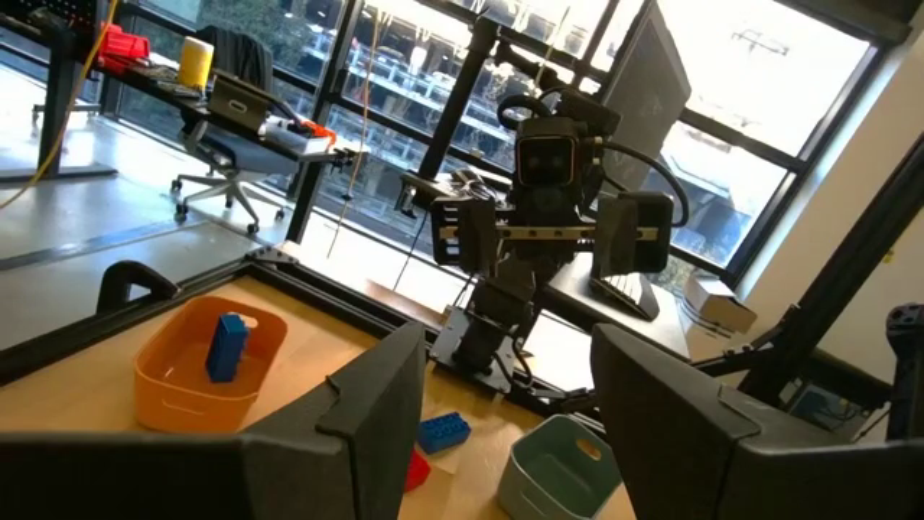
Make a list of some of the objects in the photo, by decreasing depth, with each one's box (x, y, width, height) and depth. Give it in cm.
- cardboard box: [677, 300, 59, 60]; 316.6 cm
- cardboard box: [684, 276, 73, 58]; 313.6 cm
- office chair: [170, 26, 129, 208]; 284.3 cm
- black desk: [0, 13, 116, 169]; 216.9 cm
- yellow cylinder: [178, 38, 36, 52]; 207.5 cm
- black desk: [105, 69, 246, 106]; 190.3 cm
- computer monitor: [599, 1, 93, 190]; 101.7 cm
- green plastic bin: [498, 415, 123, 105]; 56.8 cm
- blue toy brick: [417, 413, 54, 42]; 53.4 cm
- blue toy brick: [206, 313, 42, 70]; 48.0 cm
- orange plastic bin: [134, 296, 153, 137]; 38.3 cm

